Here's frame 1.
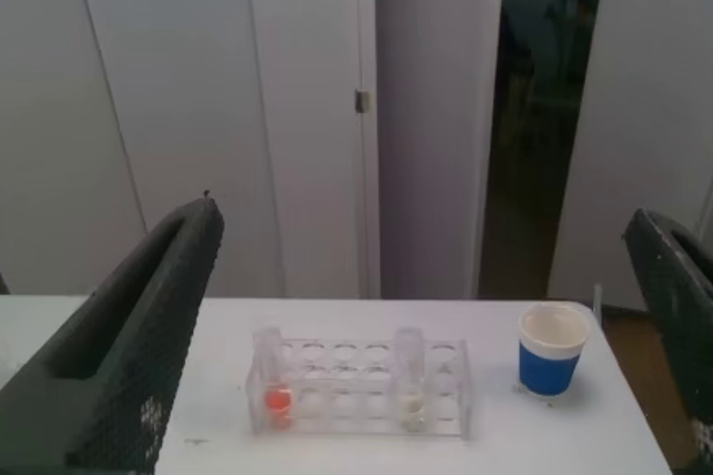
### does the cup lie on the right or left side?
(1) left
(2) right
2

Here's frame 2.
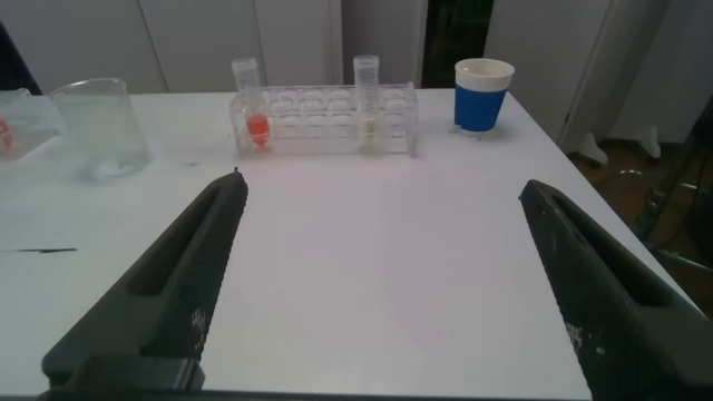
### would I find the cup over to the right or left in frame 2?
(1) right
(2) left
1

